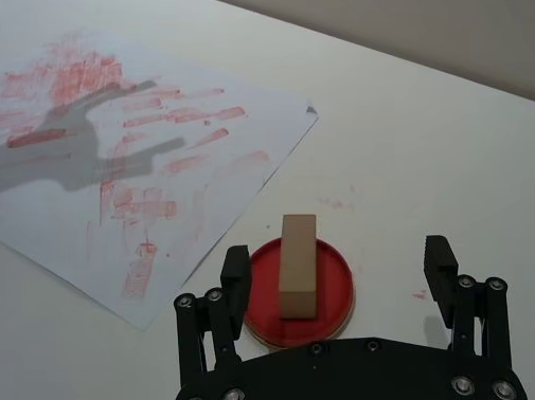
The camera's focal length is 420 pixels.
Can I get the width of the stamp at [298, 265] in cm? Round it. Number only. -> 2
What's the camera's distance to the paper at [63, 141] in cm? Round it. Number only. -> 32
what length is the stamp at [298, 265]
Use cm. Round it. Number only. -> 5
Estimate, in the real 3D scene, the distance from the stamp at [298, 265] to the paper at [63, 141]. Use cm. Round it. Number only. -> 23
